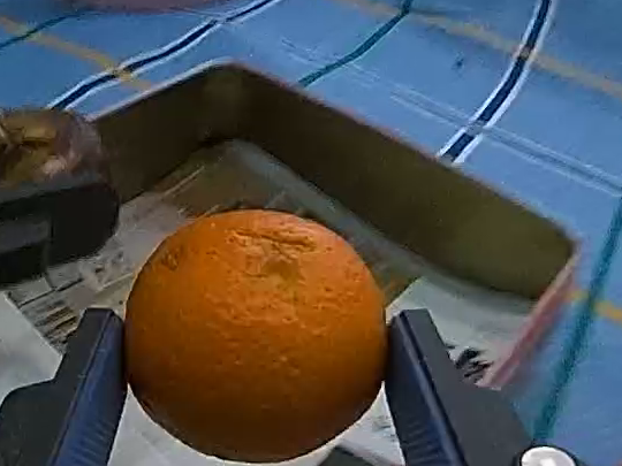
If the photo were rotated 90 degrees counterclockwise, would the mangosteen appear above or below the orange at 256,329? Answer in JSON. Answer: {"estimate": "below"}
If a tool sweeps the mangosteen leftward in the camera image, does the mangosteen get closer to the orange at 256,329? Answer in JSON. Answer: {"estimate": "no"}
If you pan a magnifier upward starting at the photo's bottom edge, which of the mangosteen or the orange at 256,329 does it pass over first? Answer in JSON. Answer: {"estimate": "the orange"}
